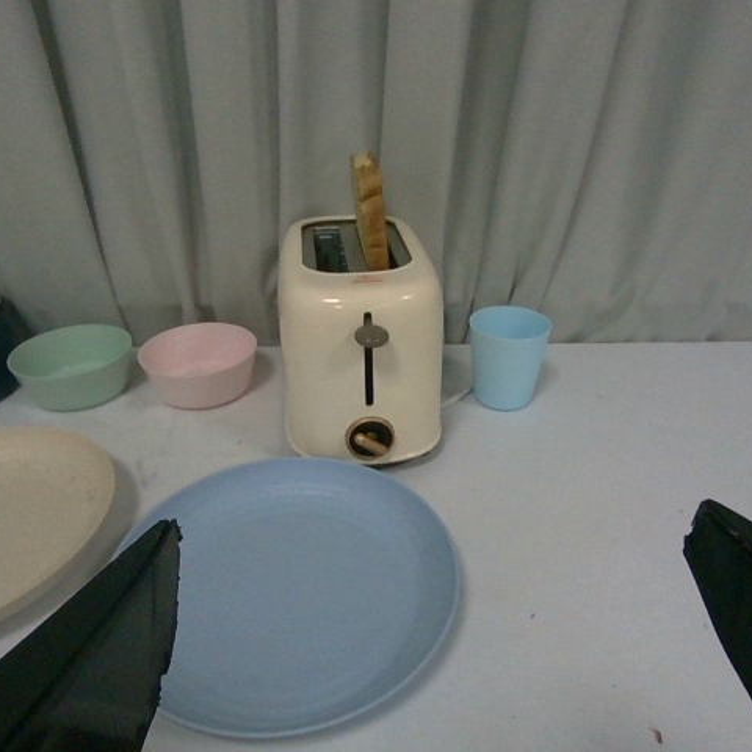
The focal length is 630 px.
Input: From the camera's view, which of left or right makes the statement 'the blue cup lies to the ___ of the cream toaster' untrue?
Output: left
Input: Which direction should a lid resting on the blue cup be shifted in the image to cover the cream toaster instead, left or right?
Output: left
